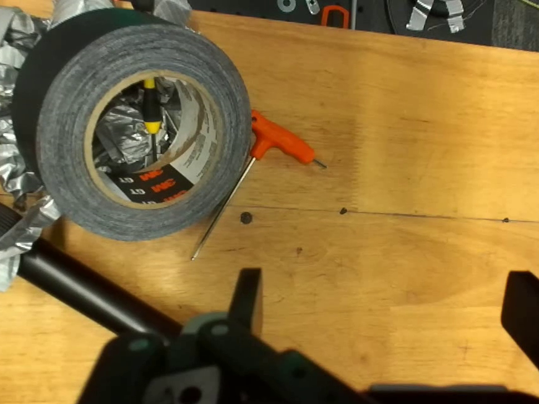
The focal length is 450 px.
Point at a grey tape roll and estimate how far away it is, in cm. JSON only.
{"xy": [116, 47], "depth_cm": 21.9}
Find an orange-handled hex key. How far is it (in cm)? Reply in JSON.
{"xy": [272, 137], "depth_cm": 33.2}
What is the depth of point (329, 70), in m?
0.353
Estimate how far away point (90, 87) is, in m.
0.220
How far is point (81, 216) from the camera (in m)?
0.249
